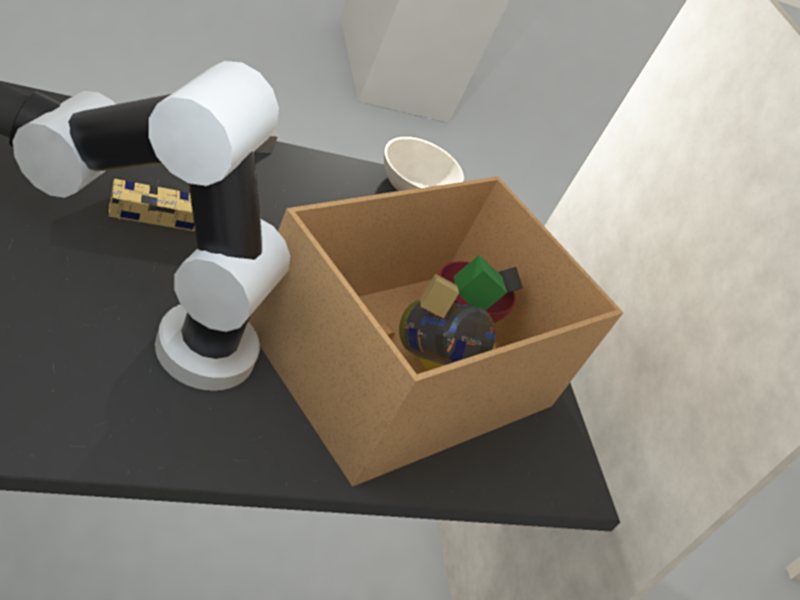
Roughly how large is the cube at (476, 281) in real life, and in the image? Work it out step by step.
Real size ≈ 6.6 cm
Endpoints: (464, 267), (494, 301)
Size in pixels = √((494 - 464)² + (301 - 267)²) = 45 px
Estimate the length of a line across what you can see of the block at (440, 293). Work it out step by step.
Real size ≈ 4.8 cm
Endpoints: (430, 311), (448, 281)
Size in pixels = √((448 - 430)² + (311 - 281)²) = 35 px
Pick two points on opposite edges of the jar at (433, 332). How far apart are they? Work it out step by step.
Real size ≈ 14.0 cm
Endpoints: (399, 330), (494, 336)
Size in pixels = √((494 - 399)² + (336 - 330)²) = 95 px
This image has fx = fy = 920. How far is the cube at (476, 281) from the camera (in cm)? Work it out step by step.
Depth = focal length × real size / size in pixels = 920 × 6.6 / 45 = 134.9 cm
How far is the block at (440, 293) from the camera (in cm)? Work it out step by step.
Depth = focal length × real size / size in pixels = 920 × 4.8 / 35 = 126.2 cm
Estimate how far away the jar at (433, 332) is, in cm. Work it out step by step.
Depth = focal length × real size / size in pixels = 920 × 14.0 / 95 = 135.6 cm
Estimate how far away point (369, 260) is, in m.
1.397
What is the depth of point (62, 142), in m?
1.161
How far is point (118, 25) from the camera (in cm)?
321.3
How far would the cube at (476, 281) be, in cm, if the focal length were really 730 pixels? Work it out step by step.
Depth = focal length × real size / size in pixels = 730 × 6.6 / 45 = 107.1 cm
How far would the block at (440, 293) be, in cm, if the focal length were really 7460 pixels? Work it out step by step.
Depth = focal length × real size / size in pixels = 7460 × 4.8 / 35 = 1023.1 cm
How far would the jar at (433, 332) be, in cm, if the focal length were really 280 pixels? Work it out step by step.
Depth = focal length × real size / size in pixels = 280 × 14.0 / 95 = 41.3 cm
